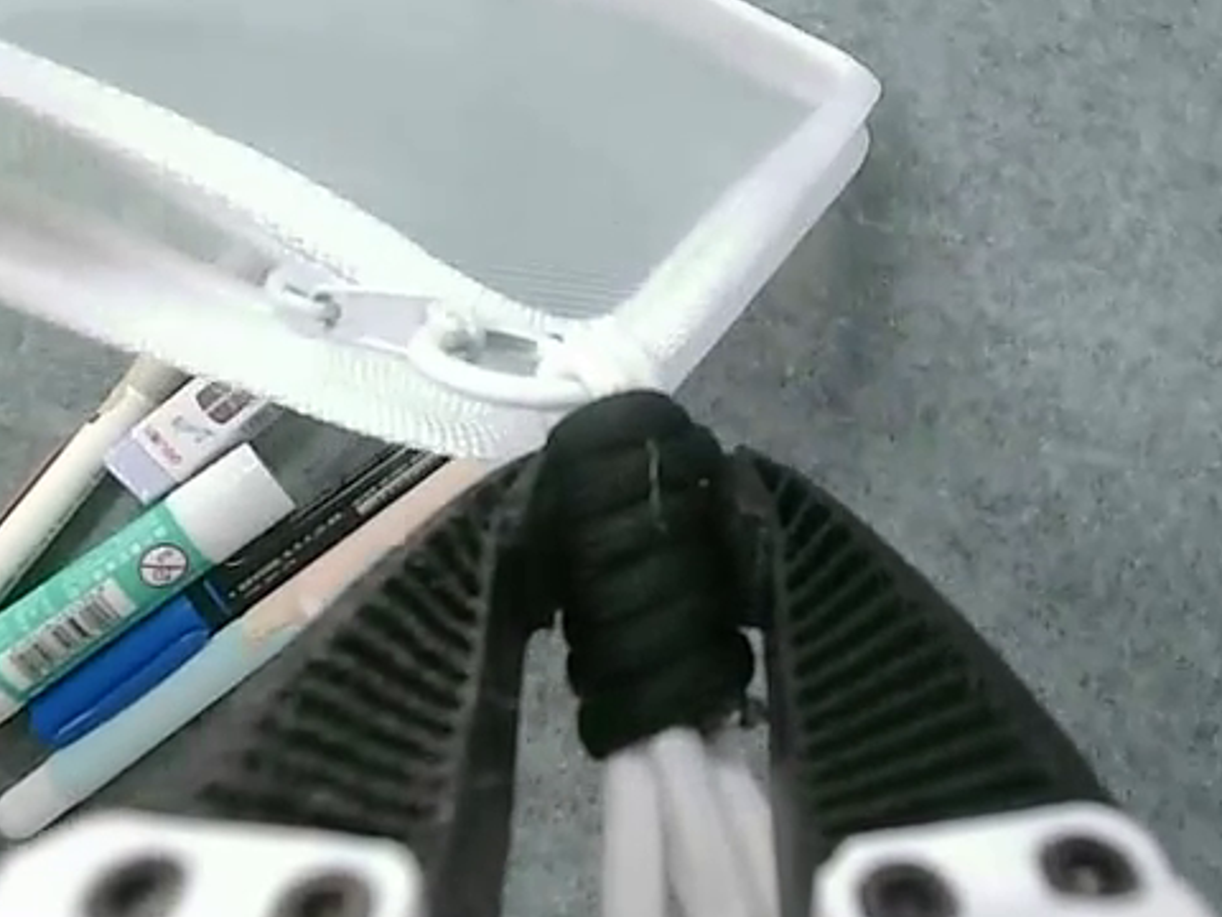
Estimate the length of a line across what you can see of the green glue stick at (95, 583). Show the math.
Actual size ≈ 1.8 cm
Edge pixels: (77, 558), (126, 626)
Size in pixels = √((126 - 77)² + (626 - 558)²) = 84 px
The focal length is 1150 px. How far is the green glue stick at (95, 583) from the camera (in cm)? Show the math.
Distance from the camera = focal length · actual size / size in pixels = 1150 · 1.8 / 84 = 24.6 cm
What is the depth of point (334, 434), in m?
0.284
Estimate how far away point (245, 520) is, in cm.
26.4
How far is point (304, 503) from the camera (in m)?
0.277
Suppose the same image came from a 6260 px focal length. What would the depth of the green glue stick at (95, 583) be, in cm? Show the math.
Distance from the camera = focal length · actual size / size in pixels = 6260 · 1.8 / 84 = 134.1 cm
